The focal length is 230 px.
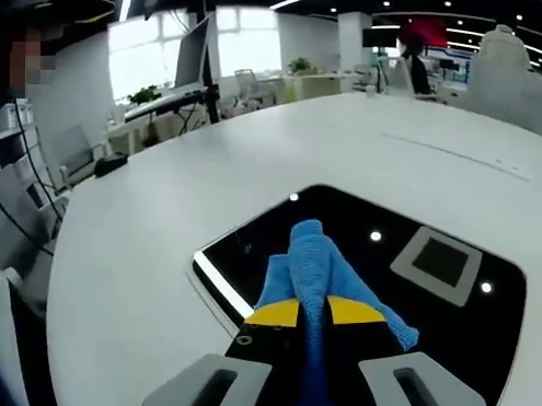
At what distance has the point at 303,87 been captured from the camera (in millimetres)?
3443

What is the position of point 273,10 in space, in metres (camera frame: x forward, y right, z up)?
(4.247, -0.146, 4.716)

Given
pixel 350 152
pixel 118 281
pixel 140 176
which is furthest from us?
pixel 140 176

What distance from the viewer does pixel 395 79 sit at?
164.2cm

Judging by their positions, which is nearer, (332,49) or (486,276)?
(486,276)

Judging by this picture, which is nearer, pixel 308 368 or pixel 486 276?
pixel 308 368

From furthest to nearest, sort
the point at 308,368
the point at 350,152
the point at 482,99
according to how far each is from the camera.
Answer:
the point at 482,99
the point at 350,152
the point at 308,368

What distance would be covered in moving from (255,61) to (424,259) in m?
5.58

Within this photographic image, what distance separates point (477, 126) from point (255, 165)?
2.037 ft

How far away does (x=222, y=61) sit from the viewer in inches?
167.95

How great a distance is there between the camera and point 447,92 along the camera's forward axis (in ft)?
5.51

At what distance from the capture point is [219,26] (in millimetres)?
3889

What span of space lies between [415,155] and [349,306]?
0.30 metres

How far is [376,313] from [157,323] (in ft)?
0.45

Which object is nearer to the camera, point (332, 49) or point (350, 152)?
point (350, 152)

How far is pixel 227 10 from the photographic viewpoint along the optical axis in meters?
3.78

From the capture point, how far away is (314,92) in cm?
358.2

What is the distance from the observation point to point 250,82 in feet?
12.53

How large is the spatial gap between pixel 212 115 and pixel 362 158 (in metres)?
0.69

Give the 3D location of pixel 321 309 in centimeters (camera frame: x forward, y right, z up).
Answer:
(9.9, 2.2, -5.0)

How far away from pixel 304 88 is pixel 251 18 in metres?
2.71

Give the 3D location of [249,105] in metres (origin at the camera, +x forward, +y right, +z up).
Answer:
(4.055, -0.447, 1.808)

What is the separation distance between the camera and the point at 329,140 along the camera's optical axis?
383 millimetres
